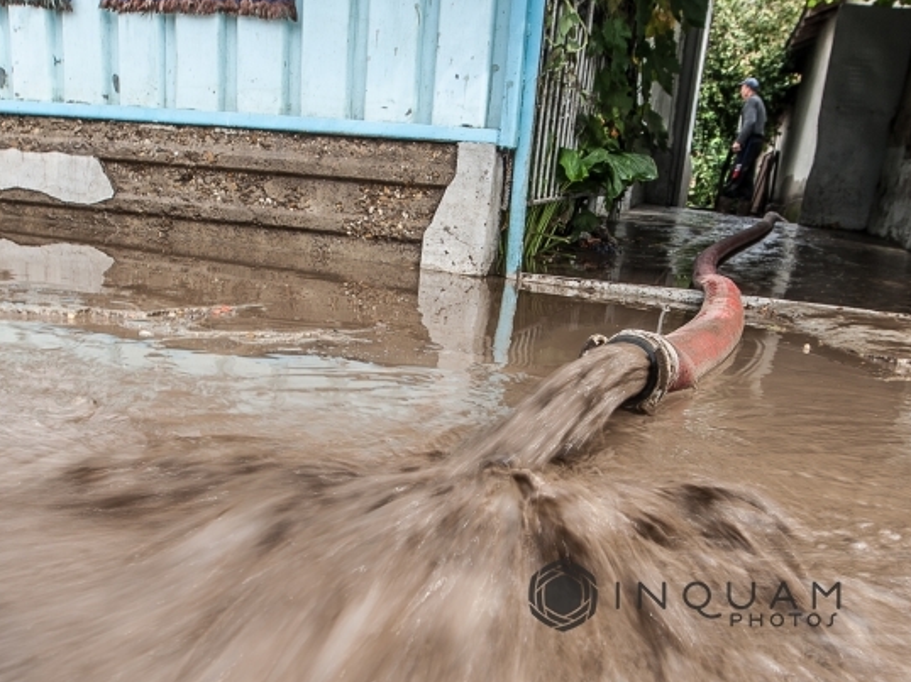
Prompt: In terms of depth, which comes first from the camera: the red hose or the point at (463,643)?
A: the point at (463,643) B: the red hose
Response: A

Prompt: Length of the straight line joining the hose coupling at (656,371) and the red hose at (713,310)?
A: 1.30 meters B: 0.65 meters
Response: B

Prompt: So which is further, the point at (212,215) or the hose coupling?
A: the point at (212,215) B: the hose coupling
Response: A

Prompt: Guess how far the point at (246,92) is from the lens.
A: 3.31 meters B: 1.71 meters
Response: A

